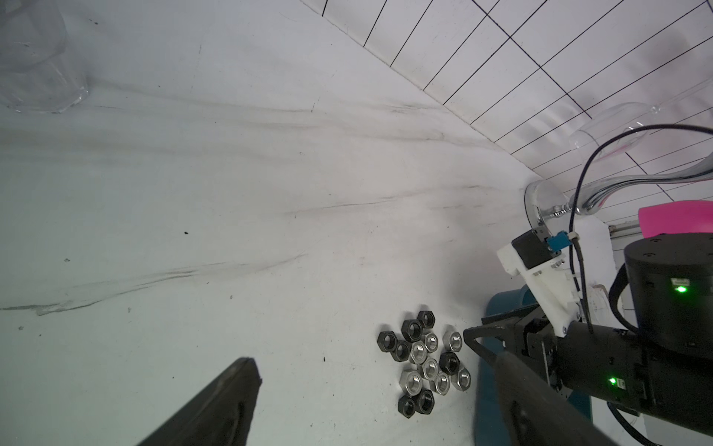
How much lateral travel brings the tool tip in line with the black nut @ [449, 363]?
Options: left by 112 millimetres | right by 112 millimetres
right by 112 millimetres
how should u move the fingers to reach the small silver nut @ [412, 381] (side, height, depth)
Options: left by 56 millimetres; up by 209 millimetres; forward by 127 millimetres | left by 56 millimetres; down by 209 millimetres; forward by 127 millimetres | right by 56 millimetres; up by 209 millimetres; forward by 127 millimetres | right by 56 millimetres; down by 209 millimetres; forward by 127 millimetres
right by 56 millimetres; down by 209 millimetres; forward by 127 millimetres
Along the tool's pointing axis, how far past the tip is the black nut @ [449, 363]?
Options: 85 millimetres | 157 millimetres
157 millimetres
